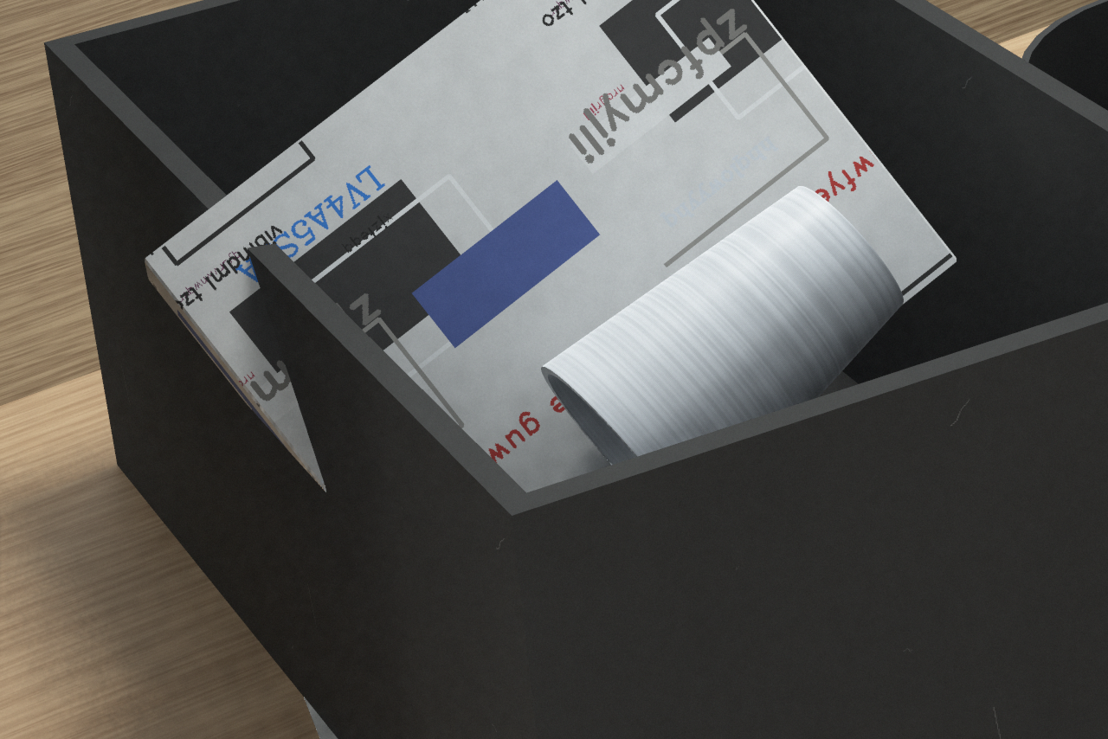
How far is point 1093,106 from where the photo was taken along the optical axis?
1121 millimetres

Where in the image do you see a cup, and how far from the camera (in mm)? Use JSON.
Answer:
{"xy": [730, 332], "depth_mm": 1037}

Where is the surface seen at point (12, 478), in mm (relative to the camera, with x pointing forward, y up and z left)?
(1322, -40, 199)

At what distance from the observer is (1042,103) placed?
113.6 cm

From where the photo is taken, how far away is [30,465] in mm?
1330

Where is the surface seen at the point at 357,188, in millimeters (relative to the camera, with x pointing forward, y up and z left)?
(1092, 55, 60)

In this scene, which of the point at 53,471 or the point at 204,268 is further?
the point at 53,471

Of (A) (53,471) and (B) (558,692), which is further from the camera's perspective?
(A) (53,471)

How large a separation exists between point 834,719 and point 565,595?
10.4 cm

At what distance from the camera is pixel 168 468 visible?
1.26 m

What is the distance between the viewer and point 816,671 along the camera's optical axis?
1.00m

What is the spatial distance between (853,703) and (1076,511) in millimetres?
84

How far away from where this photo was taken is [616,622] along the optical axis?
966 millimetres

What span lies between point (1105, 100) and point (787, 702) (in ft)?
1.51

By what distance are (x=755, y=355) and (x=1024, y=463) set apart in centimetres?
8.5

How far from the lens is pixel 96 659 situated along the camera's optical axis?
1209 millimetres

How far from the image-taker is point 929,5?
47.29 inches
